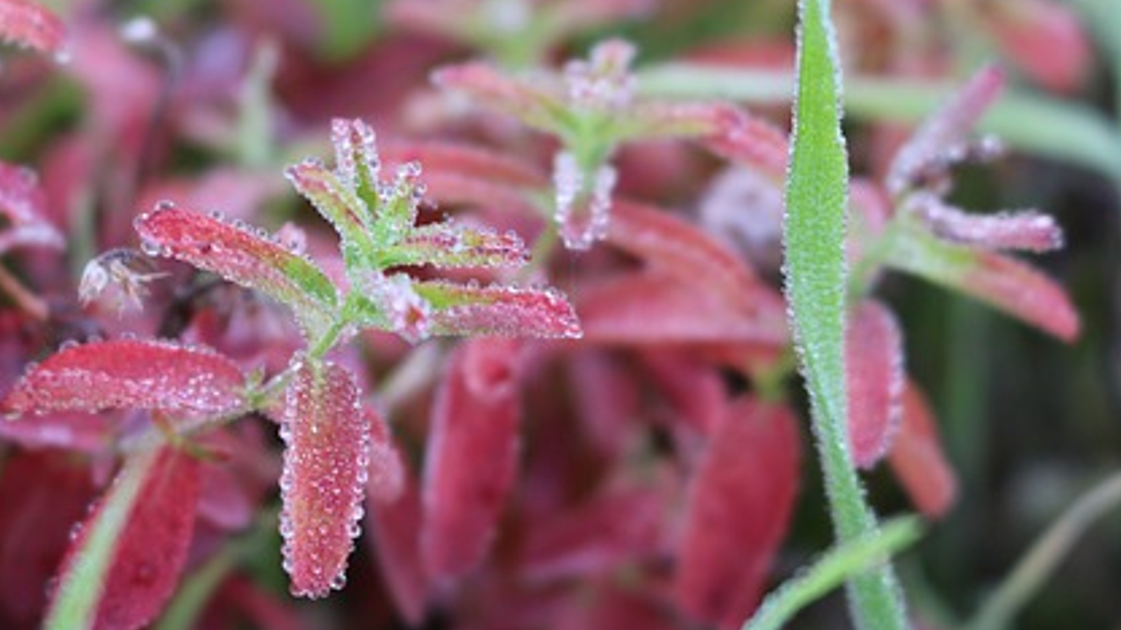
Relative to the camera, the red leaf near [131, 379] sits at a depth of 8 in.
